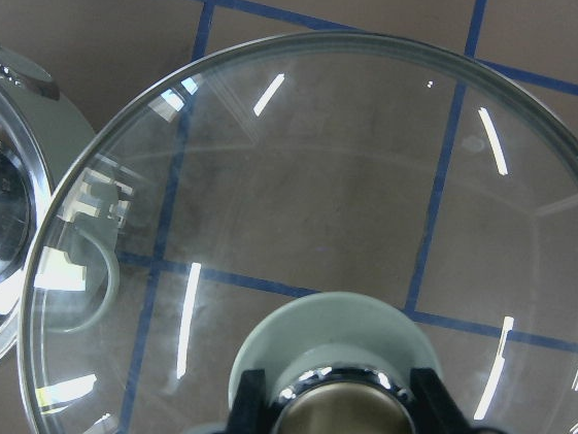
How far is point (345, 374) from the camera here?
127mm

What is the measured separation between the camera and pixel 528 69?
425 mm

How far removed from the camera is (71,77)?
0.415m

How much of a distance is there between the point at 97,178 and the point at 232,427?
110 millimetres

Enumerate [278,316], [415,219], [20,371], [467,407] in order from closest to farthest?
1. [278,316]
2. [20,371]
3. [467,407]
4. [415,219]

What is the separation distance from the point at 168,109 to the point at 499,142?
0.439 feet

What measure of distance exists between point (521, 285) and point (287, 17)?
12.25 inches

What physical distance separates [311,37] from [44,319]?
0.146 m

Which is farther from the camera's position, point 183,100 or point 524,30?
point 524,30

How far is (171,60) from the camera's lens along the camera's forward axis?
0.416m

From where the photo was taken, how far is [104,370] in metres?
0.207

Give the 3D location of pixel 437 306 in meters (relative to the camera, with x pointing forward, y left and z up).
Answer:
(0.446, -0.140, -0.085)

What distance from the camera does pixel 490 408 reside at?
0.401 metres

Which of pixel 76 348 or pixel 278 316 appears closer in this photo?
pixel 278 316

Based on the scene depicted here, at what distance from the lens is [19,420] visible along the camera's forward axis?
1.433ft

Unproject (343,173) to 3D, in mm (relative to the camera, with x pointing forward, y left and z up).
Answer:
(379, -44, 35)

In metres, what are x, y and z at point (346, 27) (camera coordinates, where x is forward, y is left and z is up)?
(0.418, -0.051, 0.167)

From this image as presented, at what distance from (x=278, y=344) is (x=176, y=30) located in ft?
1.139

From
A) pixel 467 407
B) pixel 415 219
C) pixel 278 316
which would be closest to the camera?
pixel 278 316

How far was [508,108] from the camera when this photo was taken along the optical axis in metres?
0.179

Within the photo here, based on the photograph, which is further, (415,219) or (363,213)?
(415,219)

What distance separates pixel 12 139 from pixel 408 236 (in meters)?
0.332

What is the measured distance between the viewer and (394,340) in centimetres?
14.6
